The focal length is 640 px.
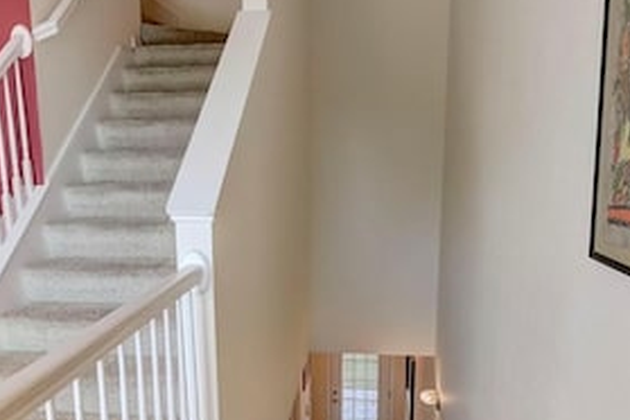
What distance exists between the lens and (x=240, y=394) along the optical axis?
2.29 m

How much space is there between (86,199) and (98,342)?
7.36 feet

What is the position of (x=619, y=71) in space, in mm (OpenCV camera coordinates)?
(582, -258, 1290)

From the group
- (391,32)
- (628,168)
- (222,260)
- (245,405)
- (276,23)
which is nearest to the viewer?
(628,168)

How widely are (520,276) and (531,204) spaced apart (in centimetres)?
24

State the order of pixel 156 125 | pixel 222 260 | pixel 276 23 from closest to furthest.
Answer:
pixel 222 260
pixel 276 23
pixel 156 125

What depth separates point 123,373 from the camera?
1381 mm

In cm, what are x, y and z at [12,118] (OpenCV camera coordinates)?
(-148, -43, 309)

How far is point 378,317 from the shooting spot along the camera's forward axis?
4.58 metres

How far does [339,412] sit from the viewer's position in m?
8.94

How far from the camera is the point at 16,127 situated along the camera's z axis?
3183 mm

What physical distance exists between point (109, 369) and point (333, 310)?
7.79 feet

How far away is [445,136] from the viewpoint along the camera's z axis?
4229 millimetres

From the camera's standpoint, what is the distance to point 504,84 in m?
2.43

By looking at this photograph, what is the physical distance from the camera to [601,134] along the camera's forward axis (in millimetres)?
1370

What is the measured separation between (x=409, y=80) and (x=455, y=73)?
1.70 ft

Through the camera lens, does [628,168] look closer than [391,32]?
Yes

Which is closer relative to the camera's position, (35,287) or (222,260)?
(222,260)

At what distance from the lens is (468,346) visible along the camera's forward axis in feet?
9.75

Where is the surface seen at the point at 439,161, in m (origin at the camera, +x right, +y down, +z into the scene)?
(0.83, -0.31, 4.41)

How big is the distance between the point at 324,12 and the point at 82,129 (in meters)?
1.80

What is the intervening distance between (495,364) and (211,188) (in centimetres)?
125

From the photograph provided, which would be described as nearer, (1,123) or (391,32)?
(1,123)
